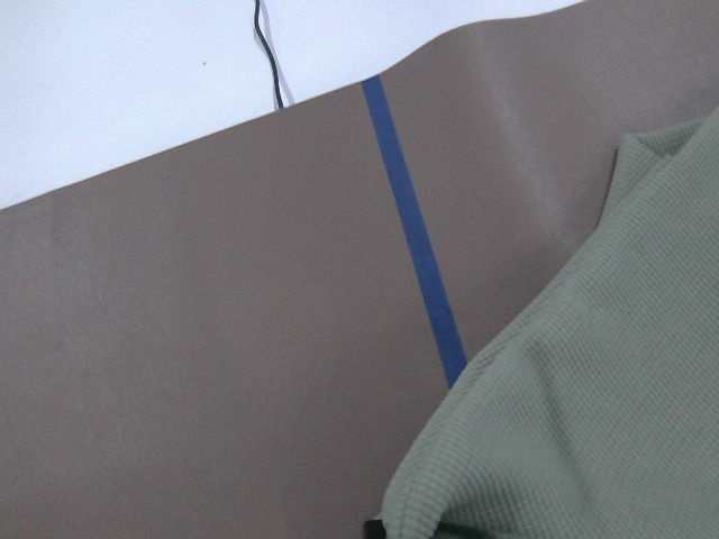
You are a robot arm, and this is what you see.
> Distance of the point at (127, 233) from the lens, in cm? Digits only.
29.6
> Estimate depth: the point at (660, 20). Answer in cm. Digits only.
25.8
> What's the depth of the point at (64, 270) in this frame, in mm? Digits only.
298
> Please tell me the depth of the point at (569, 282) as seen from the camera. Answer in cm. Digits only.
21.4
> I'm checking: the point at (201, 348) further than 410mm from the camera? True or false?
false
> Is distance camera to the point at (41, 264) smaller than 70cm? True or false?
true
